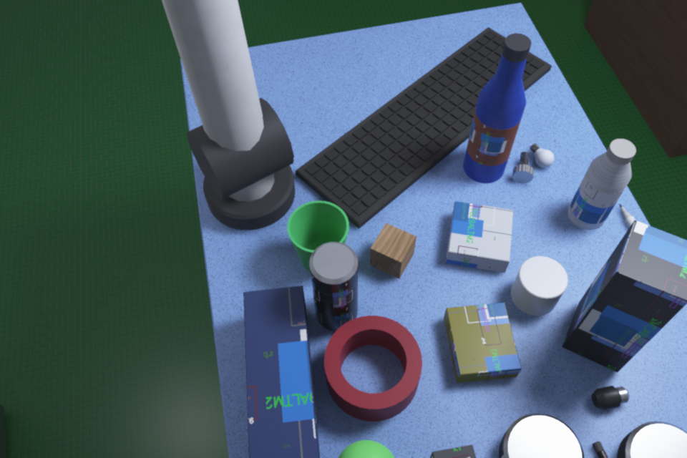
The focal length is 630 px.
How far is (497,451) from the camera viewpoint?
707 mm

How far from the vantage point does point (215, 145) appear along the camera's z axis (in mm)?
761

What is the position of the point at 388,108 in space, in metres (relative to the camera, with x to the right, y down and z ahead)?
(0.068, -0.184, 0.967)

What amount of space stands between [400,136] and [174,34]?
0.39 m

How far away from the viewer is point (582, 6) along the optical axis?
228.8cm

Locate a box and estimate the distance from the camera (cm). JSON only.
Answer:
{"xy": [630, 297], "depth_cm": 62.9}

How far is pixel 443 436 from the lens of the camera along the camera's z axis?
716 mm

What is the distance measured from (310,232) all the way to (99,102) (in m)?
1.50

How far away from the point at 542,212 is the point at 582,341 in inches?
8.18

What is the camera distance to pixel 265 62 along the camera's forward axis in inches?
41.15

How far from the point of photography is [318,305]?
740 millimetres

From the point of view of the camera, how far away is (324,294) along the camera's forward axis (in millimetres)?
702

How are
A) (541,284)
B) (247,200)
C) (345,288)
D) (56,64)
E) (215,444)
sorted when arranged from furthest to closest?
(56,64) → (215,444) → (247,200) → (541,284) → (345,288)

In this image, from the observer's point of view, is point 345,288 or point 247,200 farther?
point 247,200

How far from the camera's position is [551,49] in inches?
85.53

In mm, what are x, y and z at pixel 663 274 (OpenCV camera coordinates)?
(307, 44, 607)

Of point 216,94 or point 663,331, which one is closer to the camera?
point 216,94

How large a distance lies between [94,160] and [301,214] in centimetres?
135.5
